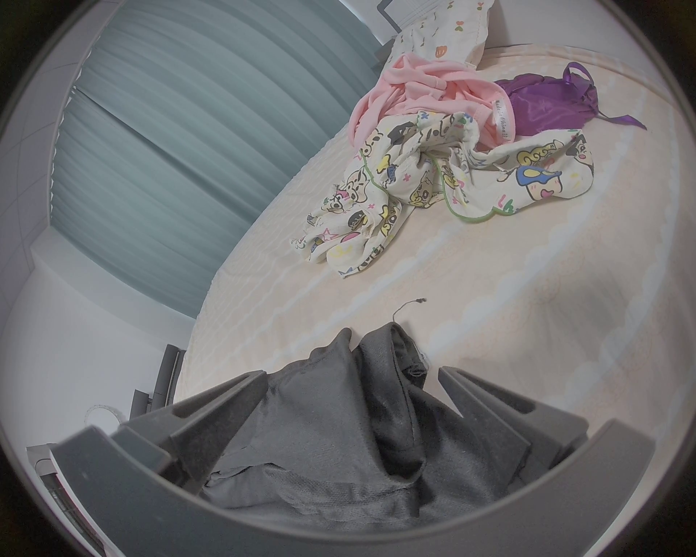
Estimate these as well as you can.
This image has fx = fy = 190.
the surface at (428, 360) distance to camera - 12 centimeters.
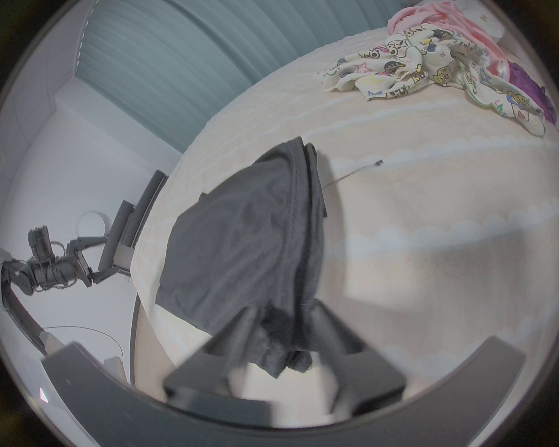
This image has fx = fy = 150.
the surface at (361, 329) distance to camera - 7 centimeters.
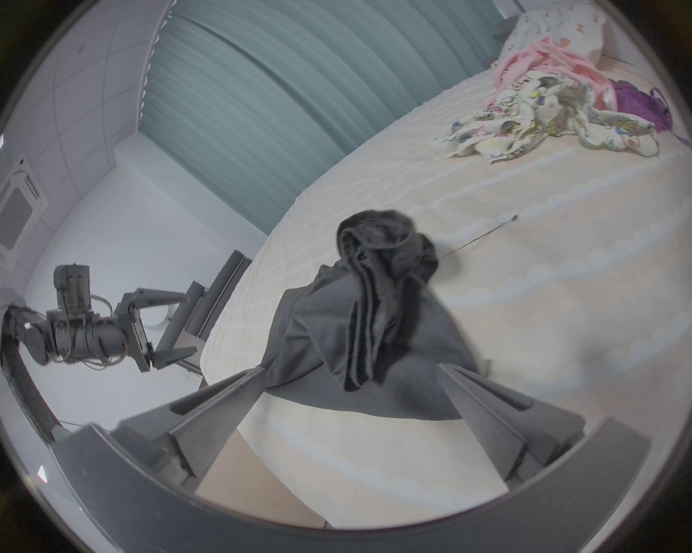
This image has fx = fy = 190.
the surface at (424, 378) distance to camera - 12 centimeters.
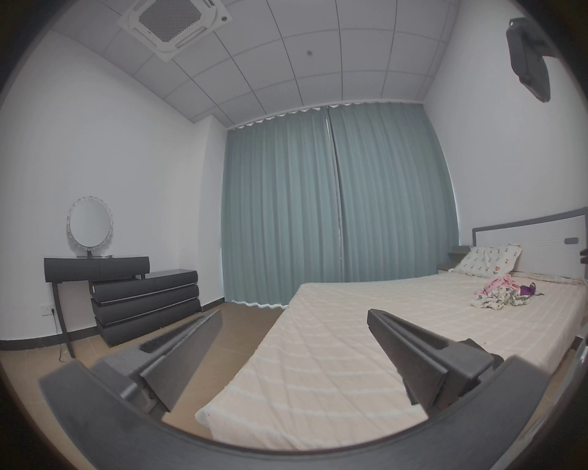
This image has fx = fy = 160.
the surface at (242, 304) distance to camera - 215 centimeters.
